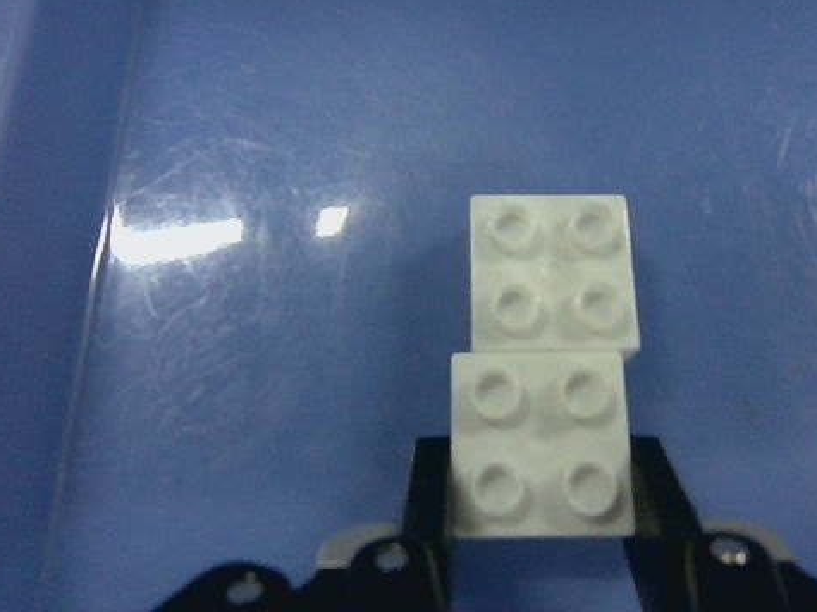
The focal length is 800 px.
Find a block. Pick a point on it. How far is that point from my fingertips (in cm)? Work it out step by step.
Where the fingertips would meet: pixel (537, 487), depth ≈ 16.0 cm
Block: pixel (540, 456), depth ≈ 14.2 cm
Forward = object depth - fingertip depth = 14.2 - 16.0 = -1.8 cm
Right of the fingertips ≈ -0.1 cm
Down from the fingertips ≈ -1.2 cm
Distance = √(forward² + right² + down²) = √((-1.8)² + (-0.1)² + (-1.2)²) = 2.2 cm
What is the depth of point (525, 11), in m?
0.205
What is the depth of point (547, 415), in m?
0.144
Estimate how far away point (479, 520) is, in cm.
13.8
